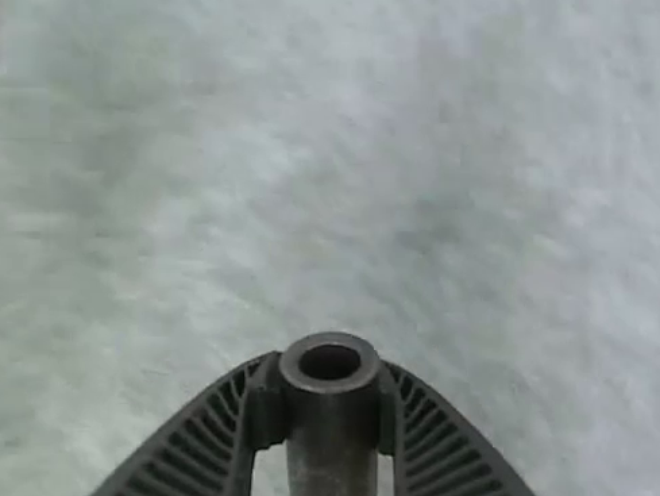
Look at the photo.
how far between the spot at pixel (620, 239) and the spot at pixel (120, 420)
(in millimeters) 230
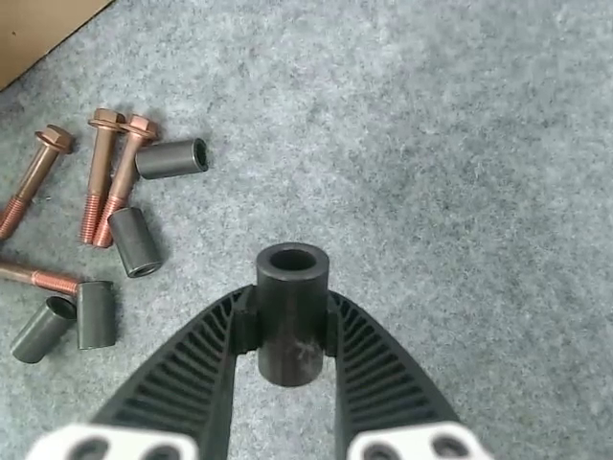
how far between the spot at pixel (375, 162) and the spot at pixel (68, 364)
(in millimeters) 200
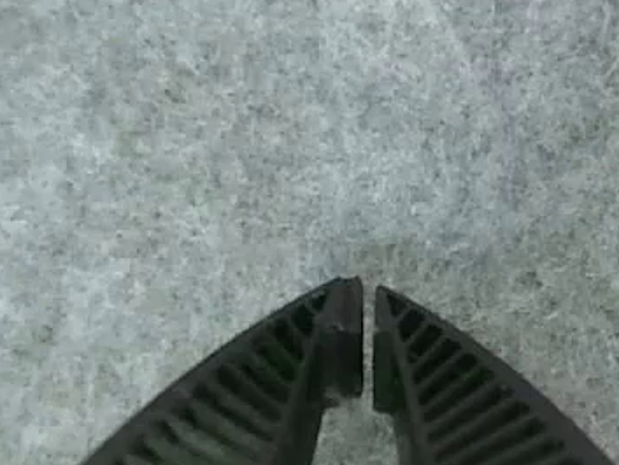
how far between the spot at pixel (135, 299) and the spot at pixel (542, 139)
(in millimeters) 75
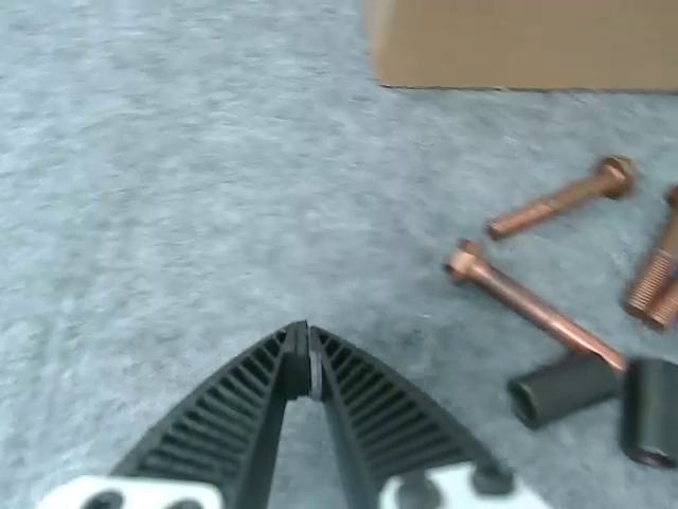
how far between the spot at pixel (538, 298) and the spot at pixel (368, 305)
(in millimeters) 70
